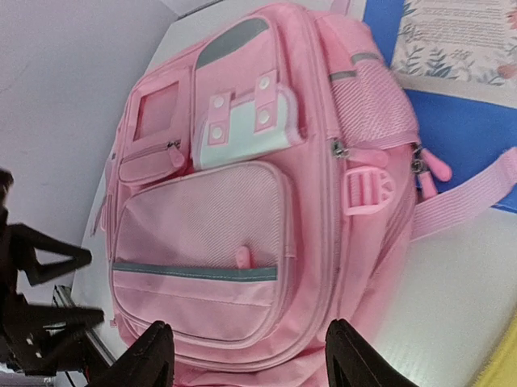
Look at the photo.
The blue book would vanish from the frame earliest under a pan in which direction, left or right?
left

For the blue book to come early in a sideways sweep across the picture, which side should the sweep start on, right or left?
right

